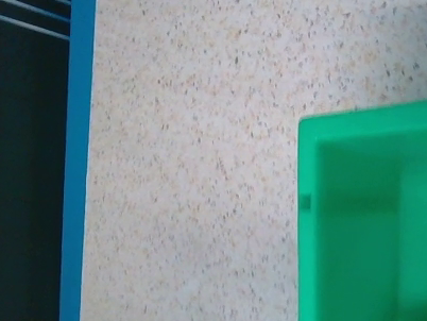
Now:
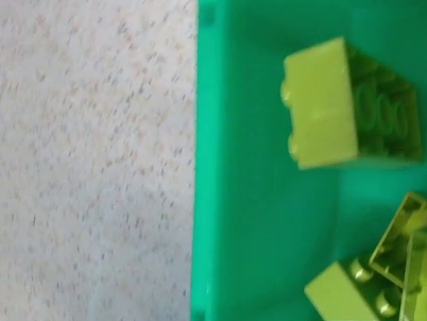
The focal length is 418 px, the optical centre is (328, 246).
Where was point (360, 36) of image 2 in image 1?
[405, 180]
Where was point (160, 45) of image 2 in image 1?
[250, 179]
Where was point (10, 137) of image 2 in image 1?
[128, 243]
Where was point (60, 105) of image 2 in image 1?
[169, 221]
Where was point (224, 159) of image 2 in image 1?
[318, 295]
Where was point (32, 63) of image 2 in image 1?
[148, 189]
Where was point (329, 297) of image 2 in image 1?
out of view
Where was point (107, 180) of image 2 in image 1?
[207, 279]
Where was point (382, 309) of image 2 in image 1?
out of view
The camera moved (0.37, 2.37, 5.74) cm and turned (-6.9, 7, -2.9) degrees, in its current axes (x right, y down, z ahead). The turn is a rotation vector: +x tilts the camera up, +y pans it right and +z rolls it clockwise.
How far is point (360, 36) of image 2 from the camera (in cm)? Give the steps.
In image 1: (405, 180)
Lens distortion: small
Corrected for the turn = (405, 180) rotated by (6.9, -7, 2.9) degrees = (359, 131)
Disparity in y = 131 − 36 = 95 px
Pixels from centre = 131 − 246 = -115 px
Depth = (focal length × move down − pixels from centre × move ahead) ÷ disparity = (418 × 2.37 − (-115) × 5.74) ÷ 95 = (990.66 − (-660.1)) ÷ 95 = 1650.76 ÷ 95 = 17.4 cm
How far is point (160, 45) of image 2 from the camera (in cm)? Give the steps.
In image 1: (250, 179)
Lens distortion: small
Corrected for the turn = (250, 179) rotated by (6.9, -7, 2.9) degrees = (198, 118)
Disparity in y = 118 − 45 = 73 px
Pixels from centre = 118 − 246 = -128 px
Depth = (focal length × move down − pixels from centre × move ahead) ÷ disparity = (418 × 2.37 − (-128) × 5.74) ÷ 73 = (990.66 − (-734.72)) ÷ 73 = 1725.38 ÷ 73 = 23.6 cm
